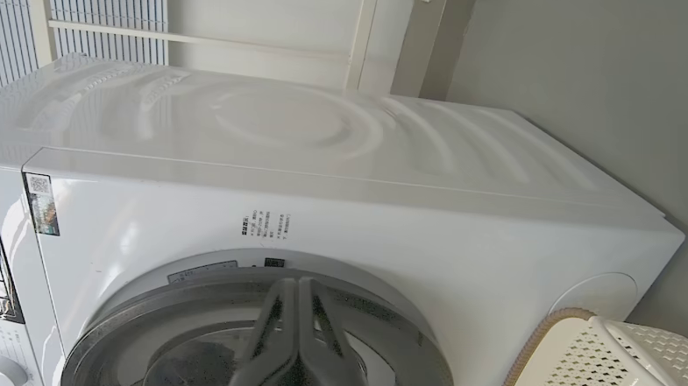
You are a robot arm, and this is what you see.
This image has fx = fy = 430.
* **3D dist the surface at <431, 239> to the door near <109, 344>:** 35.4cm
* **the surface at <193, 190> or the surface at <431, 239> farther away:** the surface at <431, 239>
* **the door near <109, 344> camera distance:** 40.3cm
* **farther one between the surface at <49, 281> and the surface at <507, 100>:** the surface at <507, 100>
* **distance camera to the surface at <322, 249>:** 44.2cm
